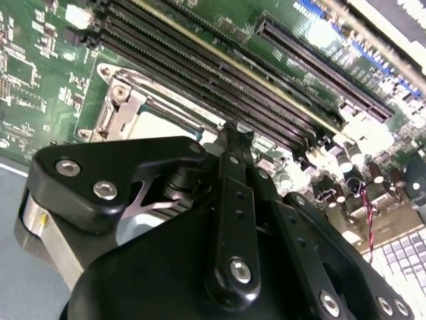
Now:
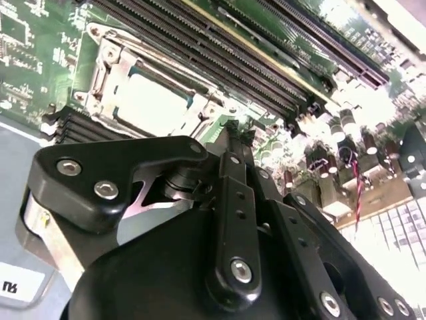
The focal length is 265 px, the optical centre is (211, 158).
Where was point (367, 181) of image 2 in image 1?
[374, 208]
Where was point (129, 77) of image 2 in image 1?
[138, 114]
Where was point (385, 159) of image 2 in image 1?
[390, 187]
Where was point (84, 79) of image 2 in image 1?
[90, 117]
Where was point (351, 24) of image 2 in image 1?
[356, 63]
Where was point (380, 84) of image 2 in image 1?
[386, 117]
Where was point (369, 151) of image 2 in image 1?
[376, 180]
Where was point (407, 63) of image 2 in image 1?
[409, 97]
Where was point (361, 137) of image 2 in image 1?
[366, 166]
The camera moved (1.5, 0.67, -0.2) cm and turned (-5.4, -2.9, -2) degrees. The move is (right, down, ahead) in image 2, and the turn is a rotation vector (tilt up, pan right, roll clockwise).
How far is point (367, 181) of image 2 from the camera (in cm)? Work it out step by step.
Match in image 1: (374, 208)
Lens distortion: small
Corrected for the turn = (374, 208) rotated by (5.4, 2.9, 2) degrees = (389, 190)
Shift in x = 389 - 367 = 22 px
Pixels from centre = 389 - 211 = 178 px
Depth = (focal length * move right - pixels from centre * move ahead) / shift = (265 * 1.5 - 178 * (-0.2)) / 22 = (397.5 - (-35.6)) / 22 = 433.1 / 22 = 19.7 cm
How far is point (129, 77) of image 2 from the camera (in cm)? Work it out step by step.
Match in image 1: (138, 114)
Lens distortion: small
Corrected for the turn = (138, 114) rotated by (5.4, 2.9, 2) degrees = (153, 86)
Shift in x = 153 - 129 = 24 px
Pixels from centre = 153 - 211 = -58 px
Depth = (focal length * move right - pixels from centre * move ahead) / shift = (265 * 1.5 - (-58) * (-0.2)) / 24 = (397.5 - 11.6) / 24 = 385.9 / 24 = 16.1 cm
